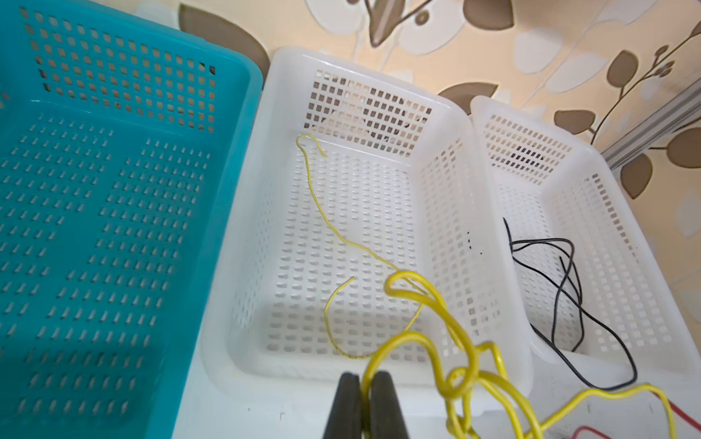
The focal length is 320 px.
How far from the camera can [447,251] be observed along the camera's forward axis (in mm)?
374

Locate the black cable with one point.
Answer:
(544, 240)

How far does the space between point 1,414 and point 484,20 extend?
55.7cm

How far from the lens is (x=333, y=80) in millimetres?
393

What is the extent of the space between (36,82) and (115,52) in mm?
89

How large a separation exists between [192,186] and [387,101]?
0.841 feet

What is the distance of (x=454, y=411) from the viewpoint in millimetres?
98

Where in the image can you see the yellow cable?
(403, 275)

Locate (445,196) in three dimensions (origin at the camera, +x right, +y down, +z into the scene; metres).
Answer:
(0.125, -0.028, 0.402)

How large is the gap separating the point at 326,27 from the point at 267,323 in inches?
12.11

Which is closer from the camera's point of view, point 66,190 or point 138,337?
point 138,337

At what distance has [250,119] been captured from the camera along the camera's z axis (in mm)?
294

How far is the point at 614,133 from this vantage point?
0.600 m

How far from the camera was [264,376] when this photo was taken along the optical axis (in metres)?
0.202

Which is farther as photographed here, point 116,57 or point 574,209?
point 574,209

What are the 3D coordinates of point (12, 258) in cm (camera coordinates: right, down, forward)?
(-27.7, 2.9, 27.5)

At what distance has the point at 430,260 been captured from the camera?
39.5 cm

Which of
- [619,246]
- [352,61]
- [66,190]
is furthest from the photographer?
[619,246]

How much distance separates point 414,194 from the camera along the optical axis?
45.2 cm
